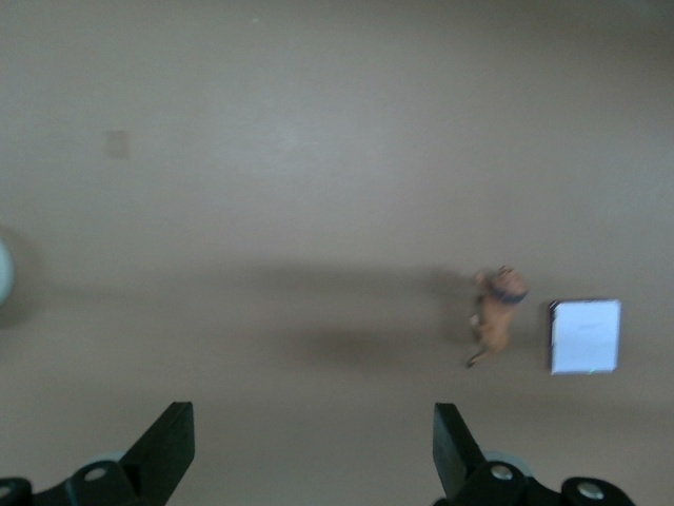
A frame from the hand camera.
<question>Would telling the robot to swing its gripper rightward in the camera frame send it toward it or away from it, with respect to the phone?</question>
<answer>toward it</answer>
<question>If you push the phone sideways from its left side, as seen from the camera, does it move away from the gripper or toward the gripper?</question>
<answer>away from the gripper</answer>
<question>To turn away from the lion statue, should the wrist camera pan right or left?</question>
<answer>left</answer>
